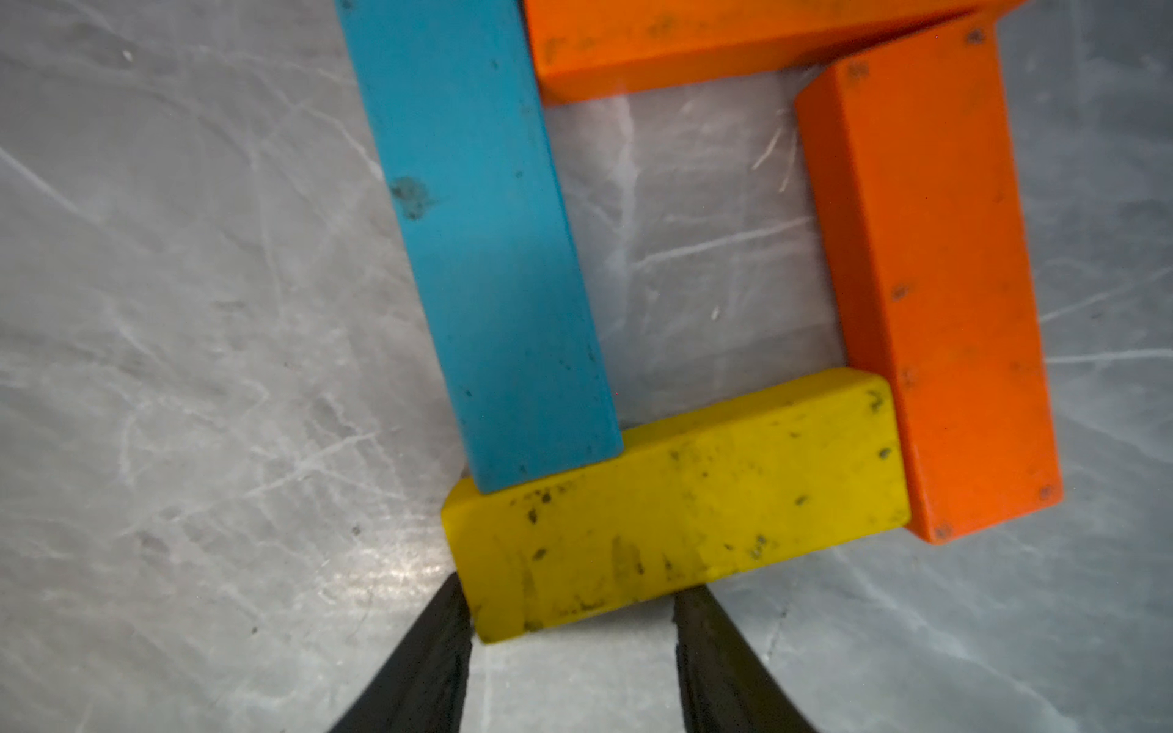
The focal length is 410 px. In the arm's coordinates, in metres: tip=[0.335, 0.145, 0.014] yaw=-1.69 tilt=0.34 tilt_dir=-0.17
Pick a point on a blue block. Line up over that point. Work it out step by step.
Blue block: at (437, 54)
Spot straight below the gripper: (576, 593)
Offset right in the picture: about -0.025 m
Offset up in the picture: about 0.101 m
Picture right, in the arm's axes = (cos(yaw), sin(yaw)) = (cos(-1.69), sin(-1.69)) = (-0.119, -0.993)
Picture up, in the arm's axes = (-sin(yaw), cos(yaw)) = (0.993, -0.119)
Move = offset right * picture right + offset up * picture up = -0.025 * (-0.119, -0.993) + 0.101 * (0.993, -0.119) = (0.103, 0.013) m
Goal = tip + move = (0.335, 0.145) + (0.103, 0.013) = (0.438, 0.158) m
Distance to move = sqrt(0.103^2 + 0.013^2) = 0.104 m
Lined up before moving (within 0.02 m)? 0.104 >= 0.02, so no
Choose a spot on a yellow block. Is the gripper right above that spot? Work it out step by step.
Yellow block: at (767, 477)
Spot straight below the gripper: (576, 593)
Offset right in the picture: about 0.037 m
Offset up in the picture: about 0.031 m
Picture right, in the arm's axes = (cos(yaw), sin(yaw)) = (cos(-1.69), sin(-1.69)) = (-0.119, -0.993)
Picture up, in the arm's axes = (-sin(yaw), cos(yaw)) = (0.993, -0.119)
Move = offset right * picture right + offset up * picture up = 0.037 * (-0.119, -0.993) + 0.031 * (0.993, -0.119) = (0.026, -0.040) m
Goal = tip + move = (0.335, 0.145) + (0.026, -0.040) = (0.361, 0.105) m
Distance to move = sqrt(0.026^2 + (-0.040)^2) = 0.048 m
Lined up (within 0.02 m)? 0.048 >= 0.02, so no
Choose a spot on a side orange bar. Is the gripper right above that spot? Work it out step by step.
Side orange bar: at (902, 115)
Spot straight below the gripper: (576, 593)
Offset right in the picture: about 0.057 m
Offset up in the picture: about 0.094 m
Picture right, in the arm's axes = (cos(yaw), sin(yaw)) = (cos(-1.69), sin(-1.69)) = (-0.119, -0.993)
Picture up, in the arm's axes = (-sin(yaw), cos(yaw)) = (0.993, -0.119)
Move = offset right * picture right + offset up * picture up = 0.057 * (-0.119, -0.993) + 0.094 * (0.993, -0.119) = (0.087, -0.068) m
Goal = tip + move = (0.335, 0.145) + (0.087, -0.068) = (0.422, 0.077) m
Distance to move = sqrt(0.087^2 + (-0.068)^2) = 0.110 m
Lined up (within 0.02 m)? 0.110 >= 0.02, so no
